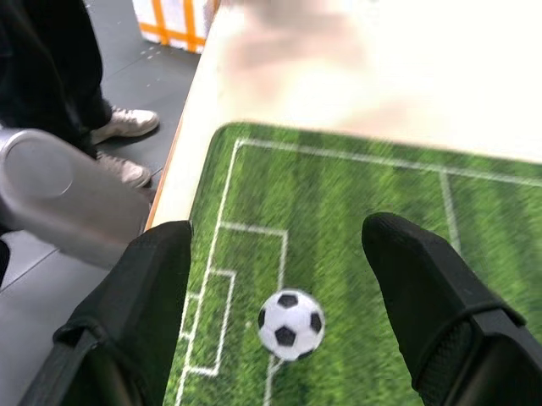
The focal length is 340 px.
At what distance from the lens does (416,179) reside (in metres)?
0.16

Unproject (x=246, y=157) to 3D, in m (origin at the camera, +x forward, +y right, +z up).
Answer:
(0.165, -0.010, 0.022)

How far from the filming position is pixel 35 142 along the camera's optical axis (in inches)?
11.42

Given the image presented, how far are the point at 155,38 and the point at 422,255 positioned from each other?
1.22 meters

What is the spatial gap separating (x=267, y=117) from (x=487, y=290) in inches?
5.53

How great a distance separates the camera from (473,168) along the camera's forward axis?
0.17m

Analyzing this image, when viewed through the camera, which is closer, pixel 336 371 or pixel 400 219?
pixel 400 219

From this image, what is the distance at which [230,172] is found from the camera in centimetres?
16.1

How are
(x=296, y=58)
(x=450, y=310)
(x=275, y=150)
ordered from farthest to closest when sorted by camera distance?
(x=296, y=58) > (x=275, y=150) > (x=450, y=310)

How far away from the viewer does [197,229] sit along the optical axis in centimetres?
14.5

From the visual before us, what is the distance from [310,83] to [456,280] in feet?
0.52

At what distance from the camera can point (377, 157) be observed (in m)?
0.17

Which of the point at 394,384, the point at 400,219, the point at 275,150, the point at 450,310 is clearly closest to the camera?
the point at 450,310

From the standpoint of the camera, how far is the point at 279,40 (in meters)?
0.22

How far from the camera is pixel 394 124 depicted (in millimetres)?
182

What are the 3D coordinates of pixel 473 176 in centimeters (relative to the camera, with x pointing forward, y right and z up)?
(16.5, 10.3, 1.3)

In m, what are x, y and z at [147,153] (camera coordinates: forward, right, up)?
(0.927, -0.327, 0.134)

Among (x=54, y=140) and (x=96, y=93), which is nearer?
(x=54, y=140)

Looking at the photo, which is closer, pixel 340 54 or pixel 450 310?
pixel 450 310

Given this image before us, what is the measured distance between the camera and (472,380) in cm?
6.0

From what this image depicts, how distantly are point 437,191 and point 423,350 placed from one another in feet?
0.36

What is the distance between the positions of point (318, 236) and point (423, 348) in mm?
80

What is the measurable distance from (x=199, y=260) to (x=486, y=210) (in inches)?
5.26
